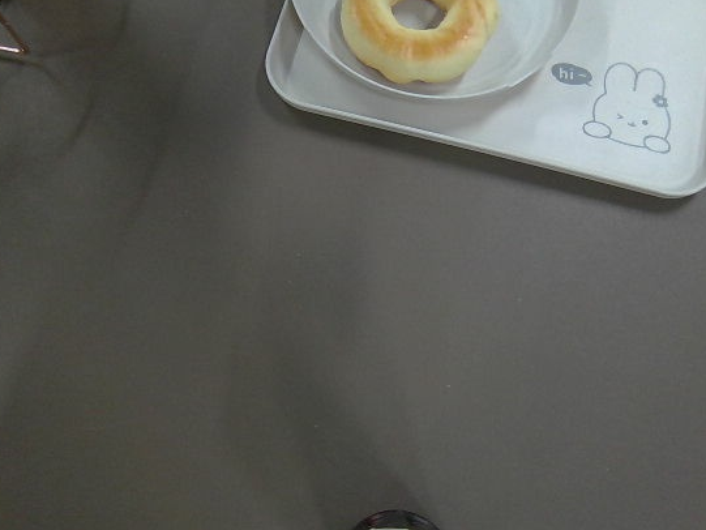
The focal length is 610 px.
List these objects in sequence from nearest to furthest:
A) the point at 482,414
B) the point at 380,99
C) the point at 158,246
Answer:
the point at 482,414 → the point at 158,246 → the point at 380,99

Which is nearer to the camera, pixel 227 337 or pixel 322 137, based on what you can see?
pixel 227 337

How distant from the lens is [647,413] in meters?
0.350

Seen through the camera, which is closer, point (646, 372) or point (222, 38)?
point (646, 372)

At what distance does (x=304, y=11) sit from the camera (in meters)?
0.416

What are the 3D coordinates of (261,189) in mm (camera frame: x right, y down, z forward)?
(-59, -48, 395)

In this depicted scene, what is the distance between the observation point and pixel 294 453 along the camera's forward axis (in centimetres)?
34.7

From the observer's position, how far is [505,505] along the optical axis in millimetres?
336

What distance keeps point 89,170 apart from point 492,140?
264mm

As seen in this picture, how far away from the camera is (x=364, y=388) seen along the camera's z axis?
14.06 inches

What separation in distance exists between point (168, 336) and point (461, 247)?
7.37 inches

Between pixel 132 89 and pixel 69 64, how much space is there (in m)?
0.048

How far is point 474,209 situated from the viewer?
0.390 meters

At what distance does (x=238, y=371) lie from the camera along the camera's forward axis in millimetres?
361

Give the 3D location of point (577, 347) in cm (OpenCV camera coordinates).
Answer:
(13.6, 5.0, 36.2)

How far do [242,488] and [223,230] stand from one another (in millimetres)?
156

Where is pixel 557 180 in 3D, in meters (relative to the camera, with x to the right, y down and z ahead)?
(0.134, -0.055, 0.395)

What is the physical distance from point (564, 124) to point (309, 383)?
0.239 metres

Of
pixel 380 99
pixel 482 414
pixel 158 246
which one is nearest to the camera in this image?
pixel 482 414

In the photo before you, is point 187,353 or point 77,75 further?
point 77,75

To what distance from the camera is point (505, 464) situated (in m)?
0.343

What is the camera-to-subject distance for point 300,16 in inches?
15.82

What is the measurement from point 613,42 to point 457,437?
29.5 cm
